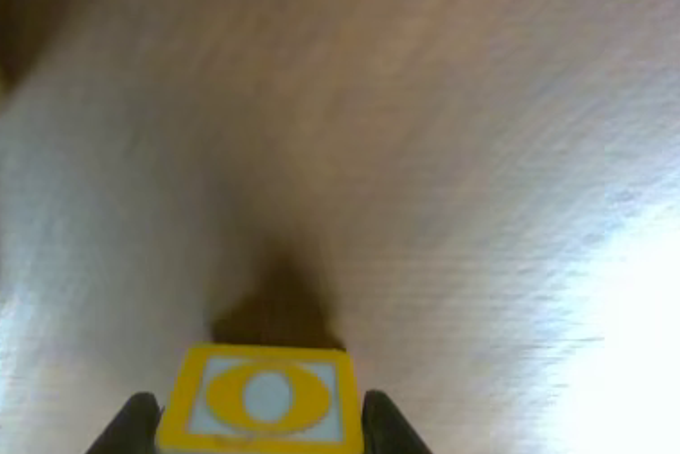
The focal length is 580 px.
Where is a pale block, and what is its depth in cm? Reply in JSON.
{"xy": [257, 435], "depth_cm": 7.8}
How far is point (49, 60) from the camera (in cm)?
9.0
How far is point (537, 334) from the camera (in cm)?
9.8
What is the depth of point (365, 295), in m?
0.100
